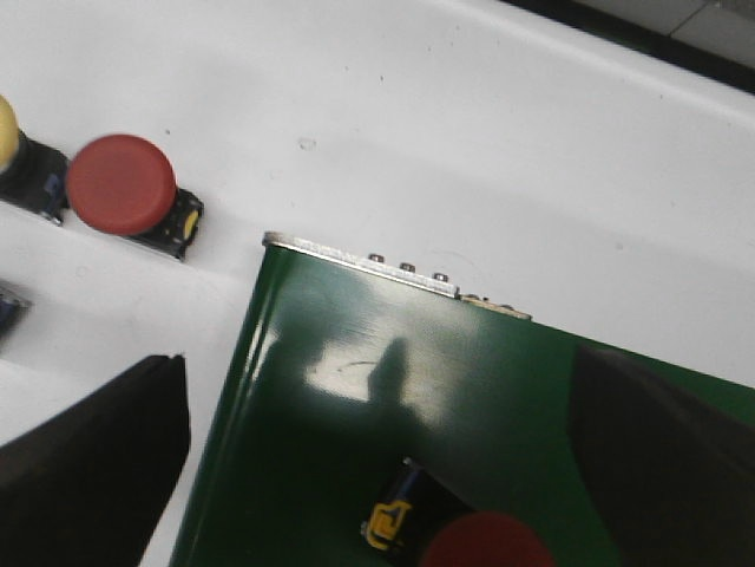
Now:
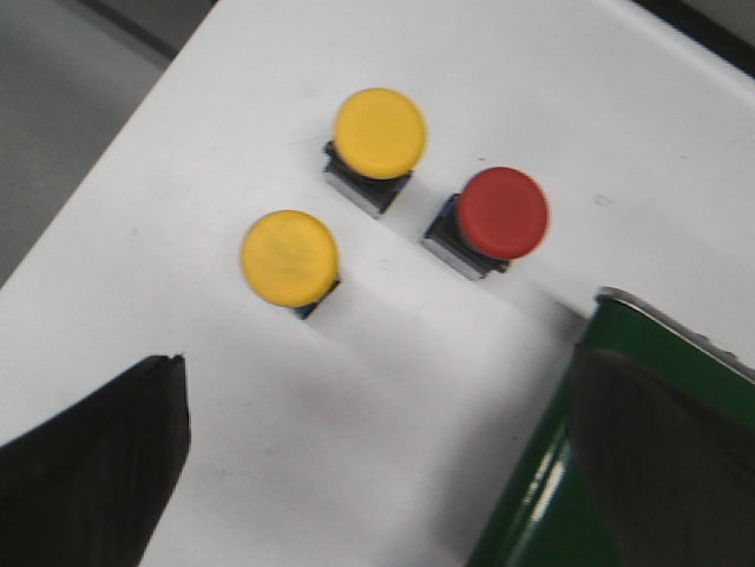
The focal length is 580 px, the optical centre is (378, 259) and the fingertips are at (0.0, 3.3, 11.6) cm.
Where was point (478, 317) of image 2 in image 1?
[198, 299]
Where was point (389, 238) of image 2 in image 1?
[81, 241]
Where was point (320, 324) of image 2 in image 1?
[21, 356]
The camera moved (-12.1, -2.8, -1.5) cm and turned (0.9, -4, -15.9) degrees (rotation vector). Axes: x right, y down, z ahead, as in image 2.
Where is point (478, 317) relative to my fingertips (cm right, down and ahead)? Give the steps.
Same point in image 1: (198, 299)
Lens distortion: small
Without the rotation = (198, 299) rotated by (-0.9, 4, 15.9) degrees = (236, 263)
Disparity in x = 236 - 478 = -242 px
Pixels from centre = 236 - 378 = -142 px
Depth = (focal length · move right - pixels from centre · move ahead) / disparity = (580 · (-12.1) - (-142) · (-1.5)) / (-242) = (-7018 - 213) / (-242) = -7231 / (-242) = 29.9 cm
Right of the camera = (x - centre x) · depth / focal length = (478 - 378) · 29.9 / 580 = 5.2 cm
Down from the camera = (y - centre y) · depth / focal length = (317 - 259) · 29.9 / 580 = 3.0 cm
Offset = (right, down, depth) - fingertips = (5.2, 3.0, 29.9) - (0.0, 3.3, 11.6) = (5.2, -0.3, 18.3) cm
Is that point where the fingertips would close? no
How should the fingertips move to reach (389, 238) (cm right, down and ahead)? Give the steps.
Same point in image 1: (81, 241)
Lens distortion: small
Without the rotation = (81, 241) rotated by (-0.9, 4, 15.9) degrees = (145, 178)
Disparity in x = 145 - 389 = -244 px
Pixels from centre = 145 - 378 = -233 px
Depth = (focal length · move right - pixels from centre · move ahead) / disparity = (580 · (-12.1) - (-233) · (-1.5)) / (-244) = (-7018 - 349.5) / (-244) = -7367.5 / (-244) = 30.2 cm
Right of the camera = (x - centre x) · depth / focal length = (389 - 378) · 30.2 / 580 = 0.6 cm
Down from the camera = (y - centre y) · depth / focal length = (238 - 259) · 30.2 / 580 = -1.1 cm
Offset = (right, down, depth) - fingertips = (0.6, -1.1, 30.2) - (0.0, 3.3, 11.6) = (0.6, -4.4, 18.6) cm
Is that point where the fingertips would close? no
